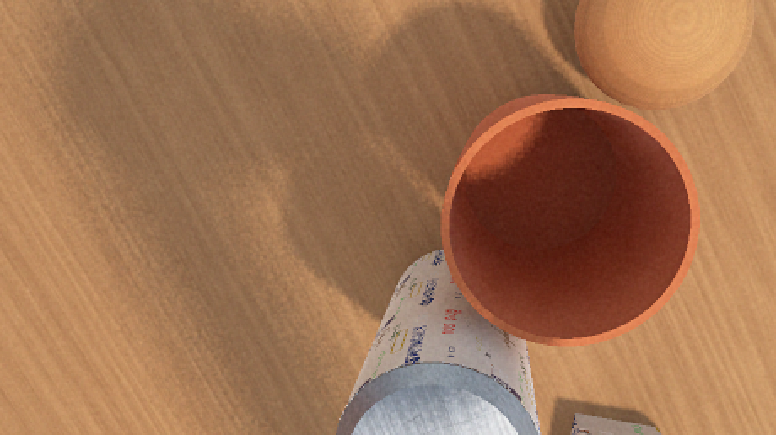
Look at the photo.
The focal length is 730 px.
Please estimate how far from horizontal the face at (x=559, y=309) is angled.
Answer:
90°
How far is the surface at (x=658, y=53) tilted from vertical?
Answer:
66°
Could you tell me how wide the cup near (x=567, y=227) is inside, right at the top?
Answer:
2.4 inches
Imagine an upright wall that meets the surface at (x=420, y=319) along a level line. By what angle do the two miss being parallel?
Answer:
0°
